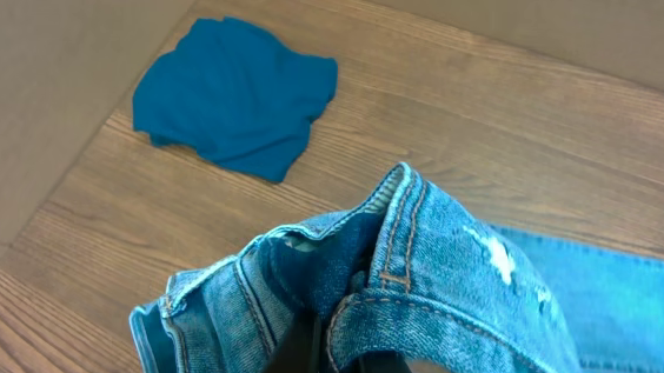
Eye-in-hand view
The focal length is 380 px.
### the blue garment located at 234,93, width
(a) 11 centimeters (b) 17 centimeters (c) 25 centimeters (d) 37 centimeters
(c)

